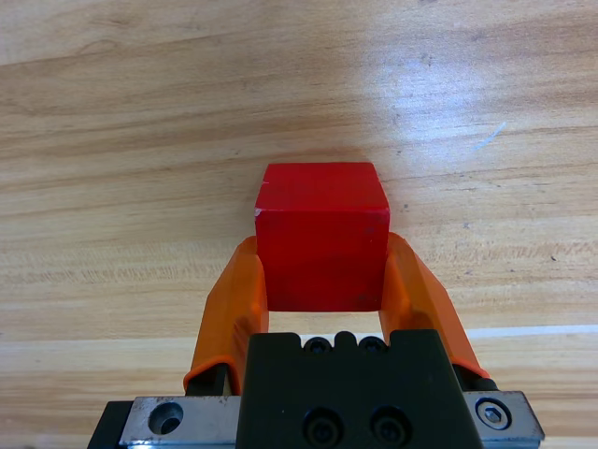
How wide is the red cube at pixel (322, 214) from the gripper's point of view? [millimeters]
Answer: 40 mm
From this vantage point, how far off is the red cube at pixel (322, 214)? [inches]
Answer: 4.3 in
